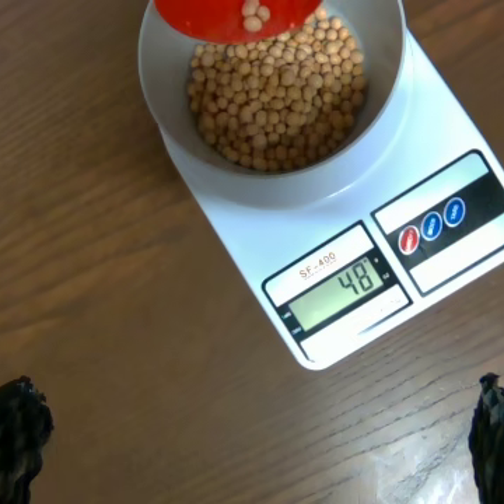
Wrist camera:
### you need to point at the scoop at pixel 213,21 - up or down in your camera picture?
up

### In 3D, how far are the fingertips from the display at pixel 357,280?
~17.0 centimetres

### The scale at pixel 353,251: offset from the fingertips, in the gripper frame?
5.1 centimetres right, 3.9 centimetres down and 15.8 centimetres forward

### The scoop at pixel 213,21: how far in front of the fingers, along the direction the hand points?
~13.0 centimetres

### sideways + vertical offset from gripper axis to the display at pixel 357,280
5.4 centimetres right and 5.4 centimetres down

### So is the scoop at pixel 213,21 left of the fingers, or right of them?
left

